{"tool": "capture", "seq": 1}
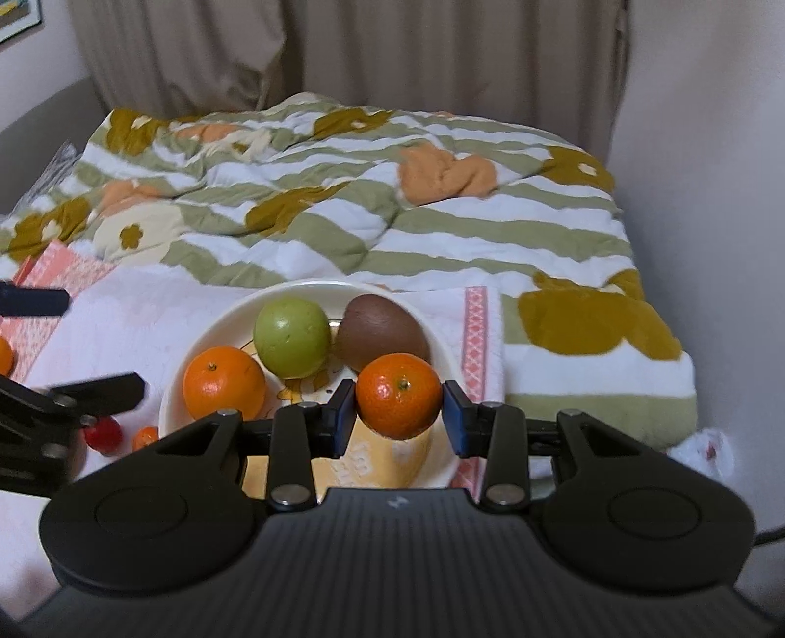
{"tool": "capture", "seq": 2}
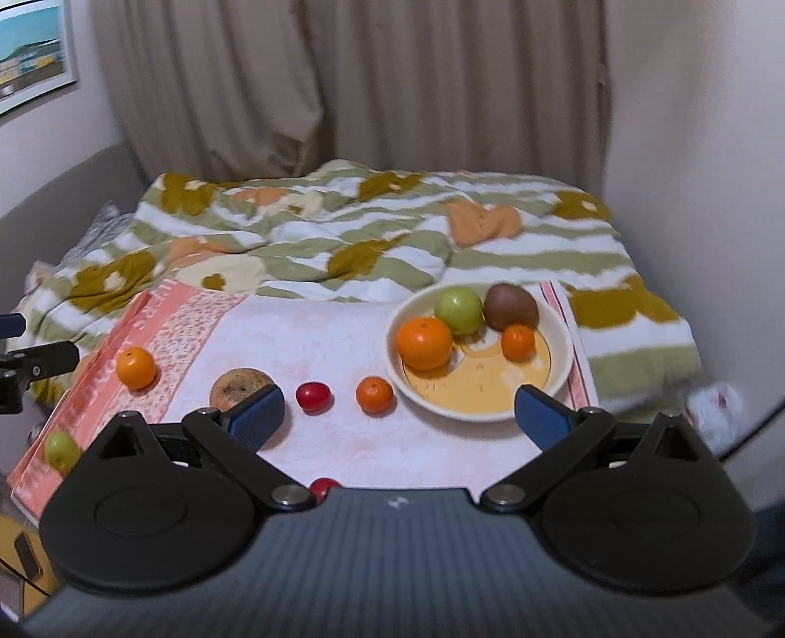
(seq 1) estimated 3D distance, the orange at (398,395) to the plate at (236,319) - 18.5 cm
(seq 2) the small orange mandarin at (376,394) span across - 3.6 cm
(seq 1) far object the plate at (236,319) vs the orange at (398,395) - the plate
